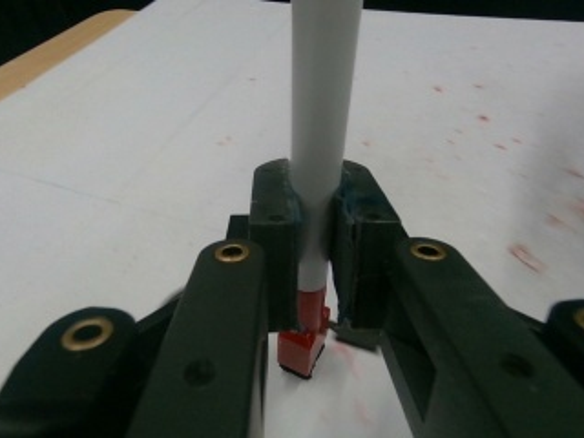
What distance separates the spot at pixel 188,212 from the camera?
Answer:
19.5 cm
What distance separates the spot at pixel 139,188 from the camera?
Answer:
21.1 cm
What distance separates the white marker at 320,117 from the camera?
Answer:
8.0 cm
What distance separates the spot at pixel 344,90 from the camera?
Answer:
7.8 cm
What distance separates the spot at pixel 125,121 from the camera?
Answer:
25.7 cm
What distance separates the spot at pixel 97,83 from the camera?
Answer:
29.5 cm
